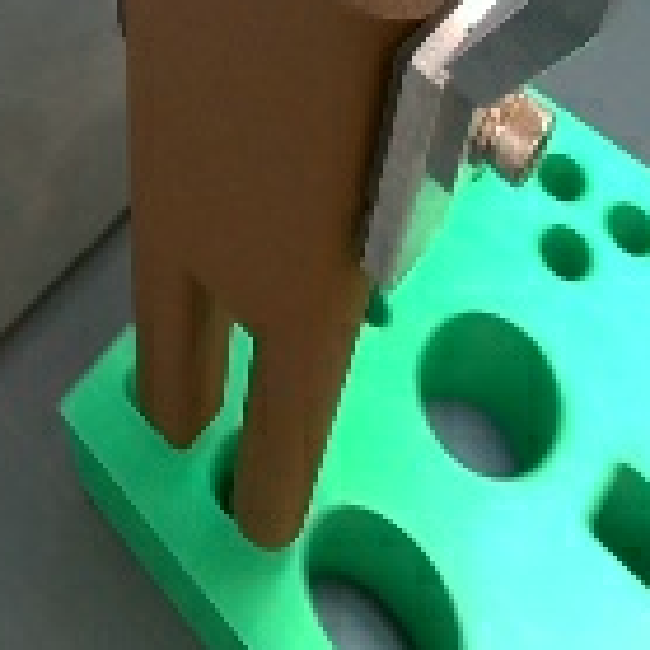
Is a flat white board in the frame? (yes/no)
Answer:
no
Camera distance of pixel 91,446, in metres?
Answer:
0.246
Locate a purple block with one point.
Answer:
no purple block visible
At which pixel can you see the board, and how far away, in metres?
Answer:
123,469, 0.243 m
Guess how far pixel 413,521 is from the lens. (in metres)
Answer:
0.250
How far into the scene is the slab at 264,123, counting from the camera, in metres?
Answer:
0.136
